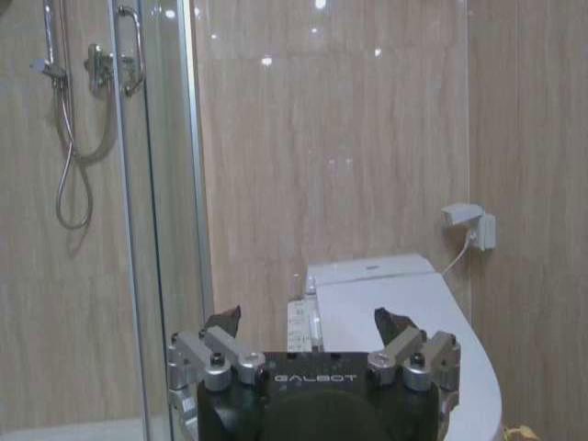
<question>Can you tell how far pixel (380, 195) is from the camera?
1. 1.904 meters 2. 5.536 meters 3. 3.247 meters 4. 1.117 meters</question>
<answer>4</answer>
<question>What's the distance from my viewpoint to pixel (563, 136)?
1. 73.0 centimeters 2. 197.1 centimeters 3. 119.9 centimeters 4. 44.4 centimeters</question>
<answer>1</answer>
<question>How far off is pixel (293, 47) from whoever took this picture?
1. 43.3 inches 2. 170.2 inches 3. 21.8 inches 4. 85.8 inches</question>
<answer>1</answer>
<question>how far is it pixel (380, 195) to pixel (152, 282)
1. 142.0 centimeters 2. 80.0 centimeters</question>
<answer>2</answer>
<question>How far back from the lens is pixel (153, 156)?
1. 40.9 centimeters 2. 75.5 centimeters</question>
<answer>2</answer>
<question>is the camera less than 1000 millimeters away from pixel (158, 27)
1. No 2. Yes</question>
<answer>2</answer>
